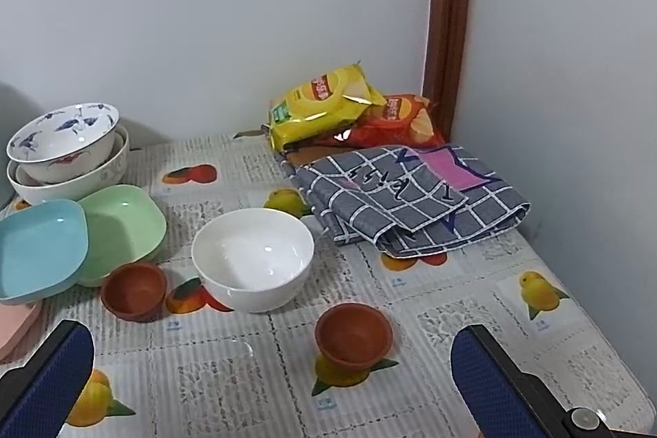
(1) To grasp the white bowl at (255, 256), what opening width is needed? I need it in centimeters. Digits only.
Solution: 12.0
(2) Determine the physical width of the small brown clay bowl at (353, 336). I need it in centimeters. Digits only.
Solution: 6.7
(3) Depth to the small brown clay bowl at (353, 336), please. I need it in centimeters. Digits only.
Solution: 38.9
